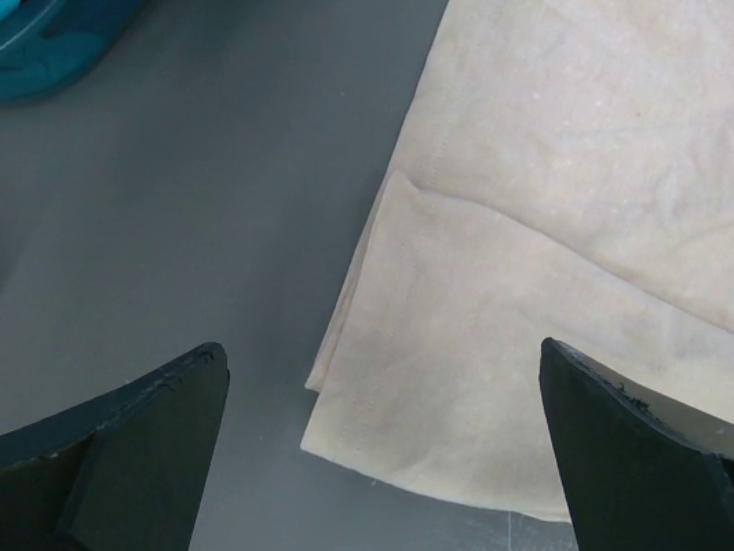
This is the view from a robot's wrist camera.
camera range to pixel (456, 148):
25.0 centimetres
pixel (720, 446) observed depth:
7.5 centimetres
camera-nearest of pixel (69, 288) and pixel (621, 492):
Pixel (621, 492)
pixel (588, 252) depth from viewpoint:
23.9 centimetres
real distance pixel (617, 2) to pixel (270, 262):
20.9 centimetres
